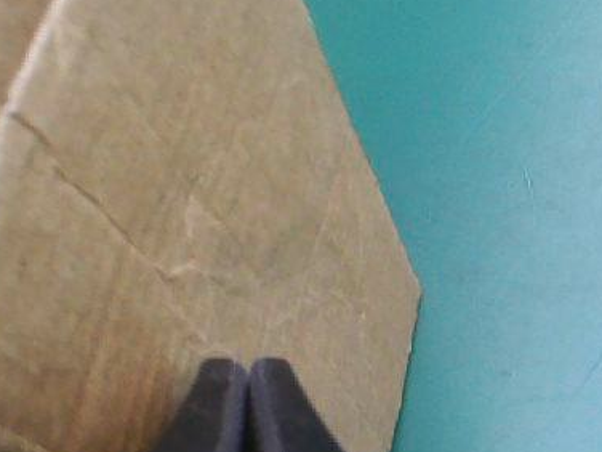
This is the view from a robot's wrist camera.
the point at column 64, row 223 depth from viewpoint (meters) ... 0.096
the point at column 537, row 7 depth from viewpoint (meters) ... 0.297
the point at column 140, row 63 depth from viewpoint (meters) ... 0.108
